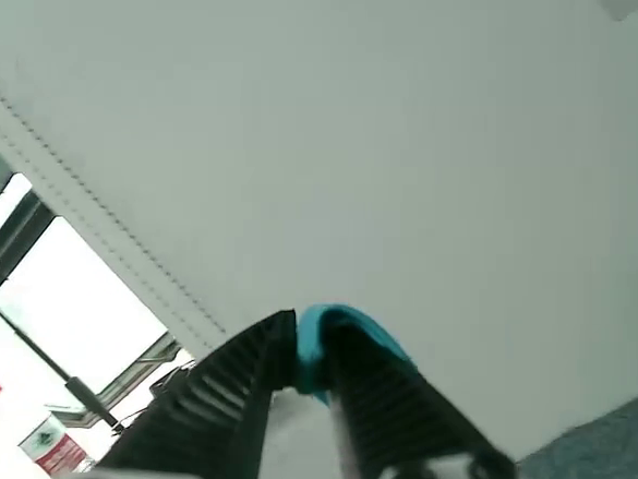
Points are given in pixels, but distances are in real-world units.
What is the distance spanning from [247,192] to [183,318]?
170 mm

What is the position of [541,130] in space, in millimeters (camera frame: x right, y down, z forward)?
(220, -108, 483)

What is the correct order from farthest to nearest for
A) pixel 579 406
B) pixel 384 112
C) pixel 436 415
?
1. pixel 579 406
2. pixel 384 112
3. pixel 436 415

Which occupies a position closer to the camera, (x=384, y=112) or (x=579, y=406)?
(x=384, y=112)

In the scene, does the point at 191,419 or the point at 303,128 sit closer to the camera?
the point at 191,419

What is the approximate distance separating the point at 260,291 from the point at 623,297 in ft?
1.288

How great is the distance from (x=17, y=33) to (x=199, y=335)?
0.379 metres

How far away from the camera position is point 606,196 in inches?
19.14

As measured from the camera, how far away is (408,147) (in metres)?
0.508

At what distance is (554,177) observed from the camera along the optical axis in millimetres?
491

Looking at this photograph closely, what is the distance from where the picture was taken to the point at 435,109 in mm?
495

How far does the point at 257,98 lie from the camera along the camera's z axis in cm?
51.7

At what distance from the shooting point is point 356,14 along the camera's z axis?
0.480 meters

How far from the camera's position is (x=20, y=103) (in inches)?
21.26

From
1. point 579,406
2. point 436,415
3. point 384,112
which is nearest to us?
point 436,415

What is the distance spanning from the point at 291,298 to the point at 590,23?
40.7cm

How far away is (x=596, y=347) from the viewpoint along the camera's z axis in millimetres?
531

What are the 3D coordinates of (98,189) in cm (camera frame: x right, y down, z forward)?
(-24.8, -5.7, 56.1)

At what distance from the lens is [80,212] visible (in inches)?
21.22

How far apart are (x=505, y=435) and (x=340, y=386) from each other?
56.0 centimetres

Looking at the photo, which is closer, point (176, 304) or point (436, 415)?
point (436, 415)

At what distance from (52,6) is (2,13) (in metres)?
0.058

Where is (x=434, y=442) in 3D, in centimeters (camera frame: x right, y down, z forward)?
(2.0, 3.5, 8.4)
